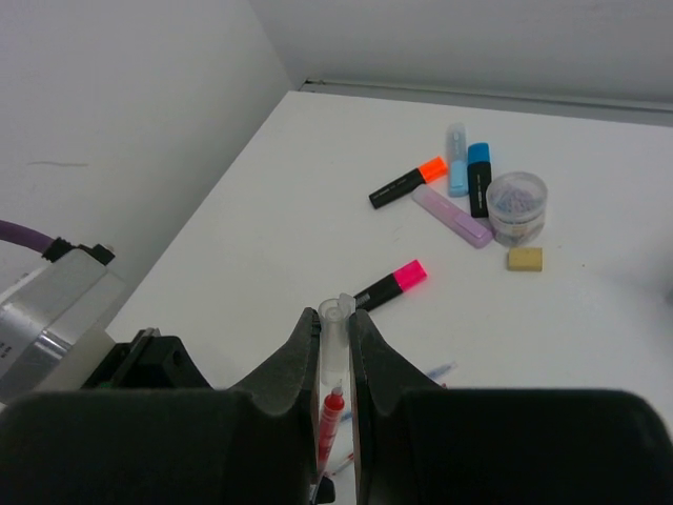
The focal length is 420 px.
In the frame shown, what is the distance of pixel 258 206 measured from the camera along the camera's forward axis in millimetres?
630

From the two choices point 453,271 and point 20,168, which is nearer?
point 453,271

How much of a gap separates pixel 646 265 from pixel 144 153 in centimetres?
70.1

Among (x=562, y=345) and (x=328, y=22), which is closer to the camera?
(x=562, y=345)

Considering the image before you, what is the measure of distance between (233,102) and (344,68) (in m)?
0.219

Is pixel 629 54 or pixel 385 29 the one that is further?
pixel 385 29

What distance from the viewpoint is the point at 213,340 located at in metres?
0.527

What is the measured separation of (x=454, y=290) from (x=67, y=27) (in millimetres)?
607

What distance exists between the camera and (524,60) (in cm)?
56.1

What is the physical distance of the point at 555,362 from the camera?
1.221ft

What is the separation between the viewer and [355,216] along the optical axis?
54.9 cm

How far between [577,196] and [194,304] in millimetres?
498

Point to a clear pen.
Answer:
(334,316)

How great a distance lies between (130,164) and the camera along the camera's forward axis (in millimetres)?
665

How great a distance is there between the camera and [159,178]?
0.711 meters

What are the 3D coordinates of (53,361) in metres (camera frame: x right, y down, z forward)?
(-0.089, 0.033, 0.126)

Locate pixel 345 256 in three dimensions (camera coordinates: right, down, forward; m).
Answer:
(0.005, 0.001, 0.521)

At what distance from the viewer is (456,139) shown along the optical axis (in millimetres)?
539
